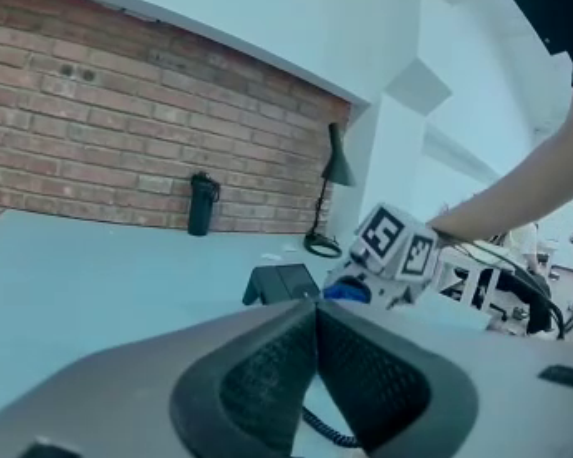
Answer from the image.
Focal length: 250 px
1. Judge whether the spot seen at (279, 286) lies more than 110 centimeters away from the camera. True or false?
False
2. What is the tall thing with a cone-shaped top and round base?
A dark desk lamp
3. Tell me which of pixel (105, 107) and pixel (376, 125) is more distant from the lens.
Pixel (376, 125)
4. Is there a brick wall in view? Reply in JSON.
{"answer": "yes"}
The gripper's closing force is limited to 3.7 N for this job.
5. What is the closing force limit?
The closing force limit is 3.7 N.
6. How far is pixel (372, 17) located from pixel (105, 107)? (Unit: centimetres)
115.1 centimeters
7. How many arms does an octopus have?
Eight arms
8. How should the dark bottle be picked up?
Grip it around the middle, keeping it upright
